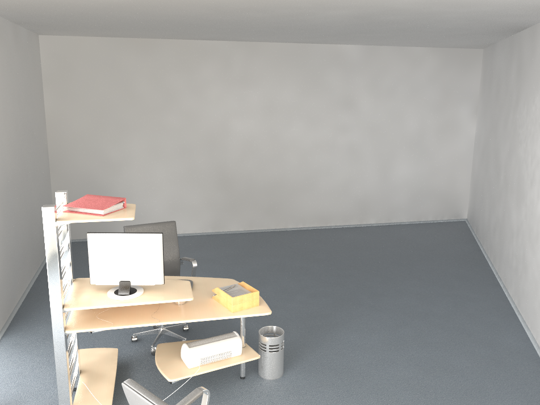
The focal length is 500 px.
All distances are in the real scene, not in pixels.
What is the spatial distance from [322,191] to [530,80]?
3.71 m

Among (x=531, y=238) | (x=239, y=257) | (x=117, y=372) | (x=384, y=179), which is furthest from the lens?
(x=384, y=179)

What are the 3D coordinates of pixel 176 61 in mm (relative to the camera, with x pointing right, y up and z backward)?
(-1386, 2092, -7427)

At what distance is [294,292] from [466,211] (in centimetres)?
474

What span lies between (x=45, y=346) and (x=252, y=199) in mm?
4238

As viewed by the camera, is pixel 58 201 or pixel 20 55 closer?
pixel 58 201

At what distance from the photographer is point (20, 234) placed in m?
5.59

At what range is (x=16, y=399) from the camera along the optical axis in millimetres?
3777

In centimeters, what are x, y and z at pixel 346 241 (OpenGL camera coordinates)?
(118, -60, -779)

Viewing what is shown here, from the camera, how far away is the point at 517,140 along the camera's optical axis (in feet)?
19.2

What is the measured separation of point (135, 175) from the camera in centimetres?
765

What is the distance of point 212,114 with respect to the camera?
7.72 m

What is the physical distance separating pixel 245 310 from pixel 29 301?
3.09 meters

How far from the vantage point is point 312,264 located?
22.1 feet

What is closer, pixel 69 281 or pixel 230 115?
pixel 69 281

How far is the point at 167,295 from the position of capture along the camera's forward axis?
3476mm

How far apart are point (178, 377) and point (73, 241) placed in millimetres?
4702

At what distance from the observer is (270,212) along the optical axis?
27.1 ft

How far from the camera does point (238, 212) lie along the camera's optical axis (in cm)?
815

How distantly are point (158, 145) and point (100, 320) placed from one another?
4.53 metres

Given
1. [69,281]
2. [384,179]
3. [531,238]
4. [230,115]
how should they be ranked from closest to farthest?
[69,281]
[531,238]
[230,115]
[384,179]

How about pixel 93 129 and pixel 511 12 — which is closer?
pixel 511 12

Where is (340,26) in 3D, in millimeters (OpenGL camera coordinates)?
(809, 2000, -5728)
